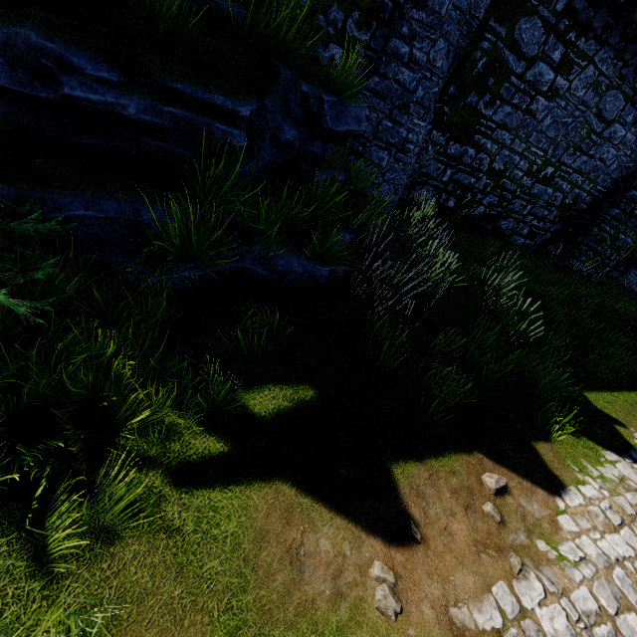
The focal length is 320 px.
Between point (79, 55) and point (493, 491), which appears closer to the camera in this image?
point (79, 55)

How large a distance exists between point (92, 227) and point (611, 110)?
16.8 m

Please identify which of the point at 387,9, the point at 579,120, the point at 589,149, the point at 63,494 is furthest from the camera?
the point at 589,149

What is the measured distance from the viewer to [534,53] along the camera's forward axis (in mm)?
9547

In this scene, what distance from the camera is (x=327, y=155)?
6684 millimetres

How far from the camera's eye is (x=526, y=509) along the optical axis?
424 cm

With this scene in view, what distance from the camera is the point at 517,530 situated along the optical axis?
3945 mm

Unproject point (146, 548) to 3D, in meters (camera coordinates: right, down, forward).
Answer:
(-1.33, 1.78, 2.46)

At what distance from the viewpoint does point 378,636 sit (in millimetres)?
2621

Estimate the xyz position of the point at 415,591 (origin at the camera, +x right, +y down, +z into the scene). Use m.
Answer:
(0.89, 2.52, 2.94)

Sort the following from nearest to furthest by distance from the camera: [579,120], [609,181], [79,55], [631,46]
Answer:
[79,55]
[631,46]
[579,120]
[609,181]

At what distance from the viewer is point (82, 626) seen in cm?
190

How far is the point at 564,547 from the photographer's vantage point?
396cm

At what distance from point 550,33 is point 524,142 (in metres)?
3.12

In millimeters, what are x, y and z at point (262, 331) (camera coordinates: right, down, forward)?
(-757, 181, 4289)

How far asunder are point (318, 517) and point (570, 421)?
5.71 meters

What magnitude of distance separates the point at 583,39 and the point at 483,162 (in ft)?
12.9

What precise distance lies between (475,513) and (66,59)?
6.67 m

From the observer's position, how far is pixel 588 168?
43.5 feet

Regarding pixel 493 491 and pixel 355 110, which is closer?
pixel 493 491

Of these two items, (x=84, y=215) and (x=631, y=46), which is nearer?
(x=84, y=215)

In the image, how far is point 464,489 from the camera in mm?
4086

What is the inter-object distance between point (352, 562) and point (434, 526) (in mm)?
1131
